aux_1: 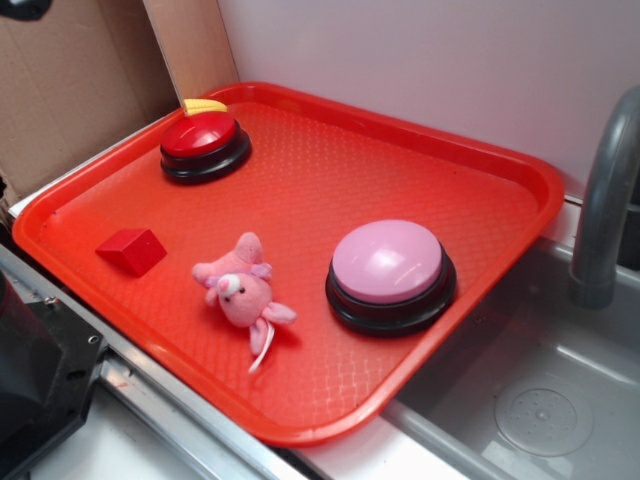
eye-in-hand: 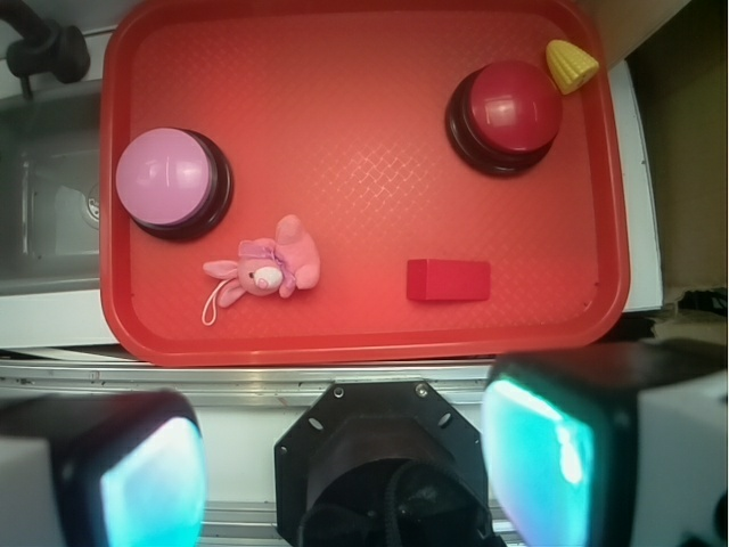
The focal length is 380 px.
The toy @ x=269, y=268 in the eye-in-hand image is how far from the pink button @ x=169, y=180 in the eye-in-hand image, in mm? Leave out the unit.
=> 91
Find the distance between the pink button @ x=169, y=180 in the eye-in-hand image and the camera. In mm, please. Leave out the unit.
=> 252
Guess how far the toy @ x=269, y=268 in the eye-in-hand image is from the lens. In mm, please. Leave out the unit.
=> 256
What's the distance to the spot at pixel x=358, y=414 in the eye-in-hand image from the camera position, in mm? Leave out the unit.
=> 254
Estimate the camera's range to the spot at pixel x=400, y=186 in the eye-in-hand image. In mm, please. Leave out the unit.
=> 295
